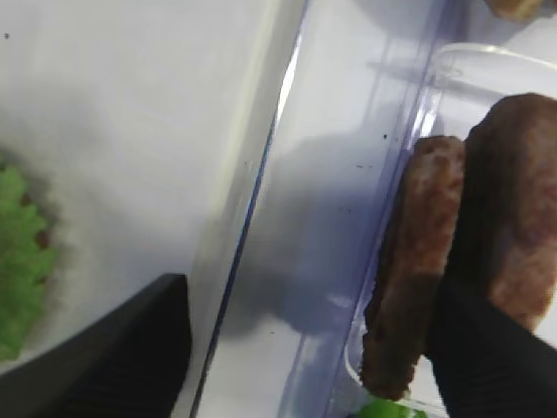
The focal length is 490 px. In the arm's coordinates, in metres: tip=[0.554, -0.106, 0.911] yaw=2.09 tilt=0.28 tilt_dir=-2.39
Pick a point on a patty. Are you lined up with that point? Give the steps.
Patty: pixel (418, 237)
Going straight down, the gripper lands at: (330, 232)
Offset right in the picture ≈ 0.026 m
Offset up in the picture ≈ 0.015 m
Picture right, in the arm's axes = (cos(yaw), sin(yaw)) = (cos(2.09), sin(2.09)) = (-0.496, 0.868)
Picture up, in the arm's axes = (-sin(yaw), cos(yaw)) = (-0.868, -0.496)
Move = offset right × picture right + offset up × picture up = 0.026 × (-0.496, 0.868) + 0.015 × (-0.868, -0.496) = (-0.026, 0.015) m
New position = tip + move = (0.554, -0.106) + (-0.026, 0.015) = (0.528, -0.091) m
Length of the move = √((-0.026)² + 0.015²) = 0.030 m
Lined up (within 0.02 m)? 0.030 ≥ 0.02, so no
